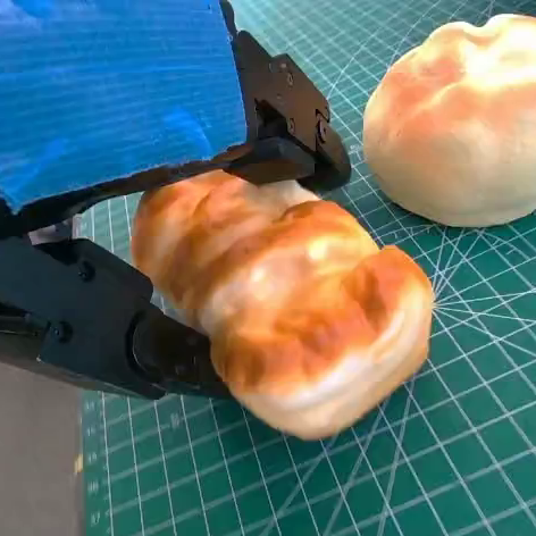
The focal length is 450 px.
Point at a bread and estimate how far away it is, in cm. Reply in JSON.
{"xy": [482, 124], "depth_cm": 12.6}
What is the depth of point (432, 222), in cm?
15.6
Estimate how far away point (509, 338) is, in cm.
12.3
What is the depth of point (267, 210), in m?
0.120
